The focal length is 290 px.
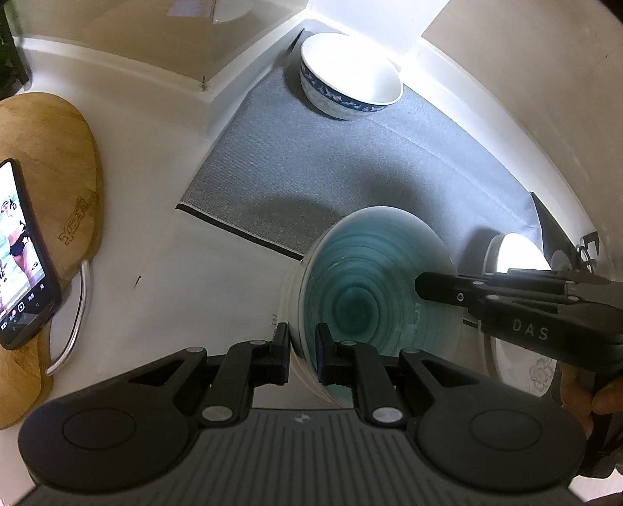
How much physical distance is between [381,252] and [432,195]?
6.36 inches

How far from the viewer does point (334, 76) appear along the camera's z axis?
0.277 metres

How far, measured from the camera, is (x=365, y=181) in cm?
26.8

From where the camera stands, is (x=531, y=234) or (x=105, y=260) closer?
(x=105, y=260)

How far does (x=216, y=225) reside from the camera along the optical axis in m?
0.216

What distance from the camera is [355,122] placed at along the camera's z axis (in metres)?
0.282

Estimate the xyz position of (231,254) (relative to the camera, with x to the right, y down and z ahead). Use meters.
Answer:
(-0.057, -0.003, 0.215)

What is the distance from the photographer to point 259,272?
0.219 metres

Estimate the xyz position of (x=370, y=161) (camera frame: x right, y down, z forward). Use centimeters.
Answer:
(6.4, -9.8, 27.5)

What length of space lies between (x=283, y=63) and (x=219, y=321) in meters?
0.272

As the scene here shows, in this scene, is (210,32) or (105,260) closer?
(210,32)

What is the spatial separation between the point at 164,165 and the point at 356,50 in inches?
9.98

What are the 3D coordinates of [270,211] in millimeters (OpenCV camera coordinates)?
(-30, -38, 232)

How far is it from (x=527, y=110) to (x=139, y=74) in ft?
1.948

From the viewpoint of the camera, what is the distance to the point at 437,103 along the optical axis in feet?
1.207

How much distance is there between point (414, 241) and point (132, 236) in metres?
0.201

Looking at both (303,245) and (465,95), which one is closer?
(303,245)

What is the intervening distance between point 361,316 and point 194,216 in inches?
5.75

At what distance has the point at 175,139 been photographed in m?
0.216

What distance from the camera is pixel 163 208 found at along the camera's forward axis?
20.4 centimetres

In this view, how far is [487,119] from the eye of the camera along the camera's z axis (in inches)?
16.12

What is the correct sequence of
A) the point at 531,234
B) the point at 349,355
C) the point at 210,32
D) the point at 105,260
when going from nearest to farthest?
the point at 349,355
the point at 210,32
the point at 105,260
the point at 531,234

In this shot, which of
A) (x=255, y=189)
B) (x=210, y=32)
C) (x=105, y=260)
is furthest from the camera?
(x=255, y=189)
